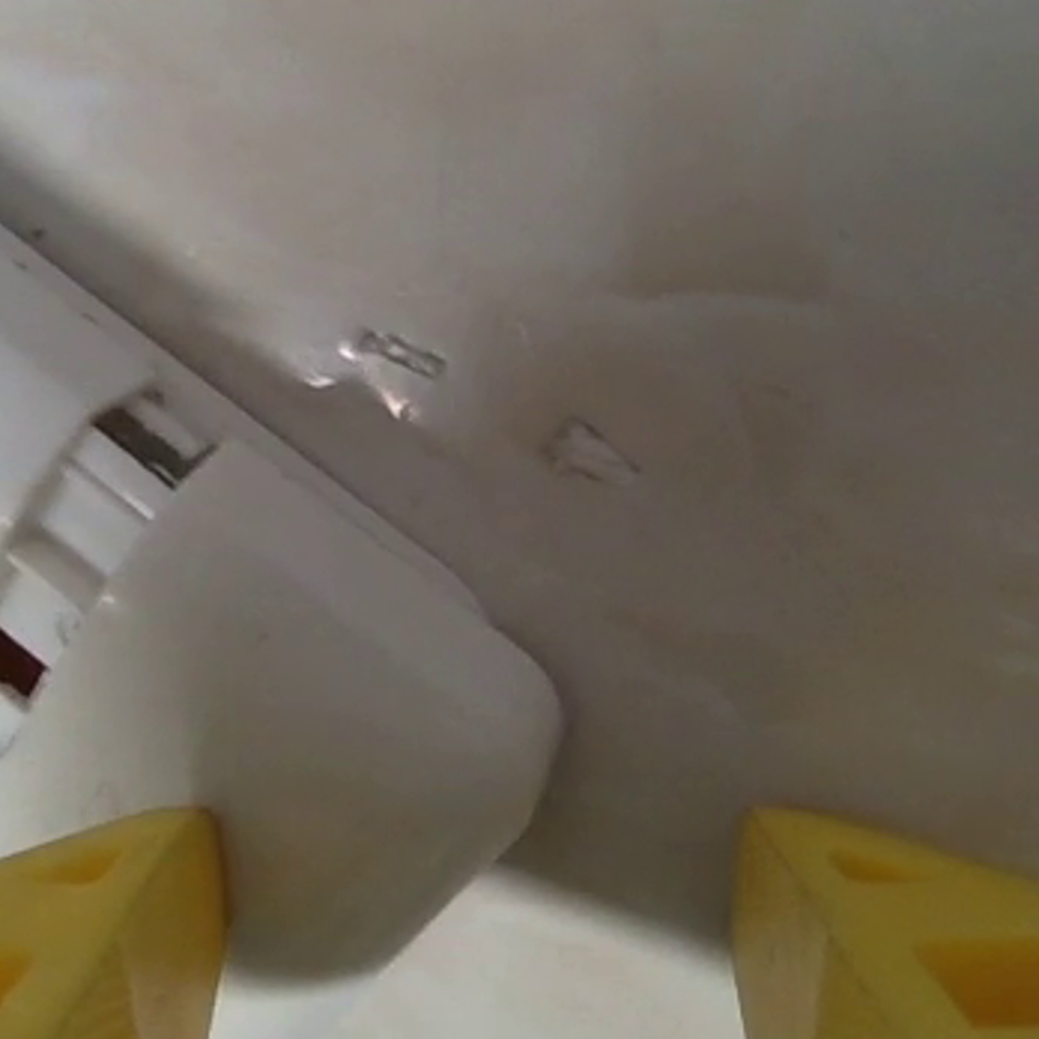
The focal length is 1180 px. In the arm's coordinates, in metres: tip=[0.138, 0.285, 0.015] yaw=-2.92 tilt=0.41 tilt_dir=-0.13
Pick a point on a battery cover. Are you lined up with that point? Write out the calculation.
Battery cover: at (323, 709)
Spot straight below the gripper: (480, 865)
Offset right in the picture: about -0.010 m
Offset up in the picture: about 0.016 m
Picture right, in the arm's axes = (cos(yaw), sin(yaw)) = (cos(-2.92), sin(-2.92)) = (-0.976, -0.220)
Picture up, in the arm's axes = (-sin(yaw), cos(yaw)) = (0.220, -0.976)
Move = offset right * picture right + offset up * picture up = -0.010 * (-0.976, -0.220) + 0.016 * (0.220, -0.976) = (0.013, -0.013) m
Target = tip + move = (0.138, 0.285) + (0.013, -0.013) = (0.151, 0.272) m
Length of the move = sqrt(0.013^2 + (-0.013)^2) = 0.018 m
Lined up (within 0.02 m)? 0.018 < 0.02, so yes
